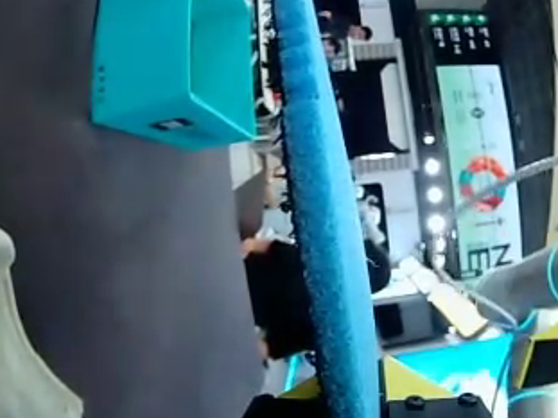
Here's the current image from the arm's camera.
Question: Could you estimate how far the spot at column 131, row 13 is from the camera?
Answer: Roughly 16.0 inches

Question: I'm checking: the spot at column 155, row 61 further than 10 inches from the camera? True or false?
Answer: True

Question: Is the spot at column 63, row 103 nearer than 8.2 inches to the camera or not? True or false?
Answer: False

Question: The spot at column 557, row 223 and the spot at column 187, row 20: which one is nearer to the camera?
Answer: The spot at column 187, row 20

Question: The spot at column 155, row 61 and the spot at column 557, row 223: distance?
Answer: Roughly 233.8 inches

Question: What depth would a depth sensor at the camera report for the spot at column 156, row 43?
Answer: Roughly 15.8 inches

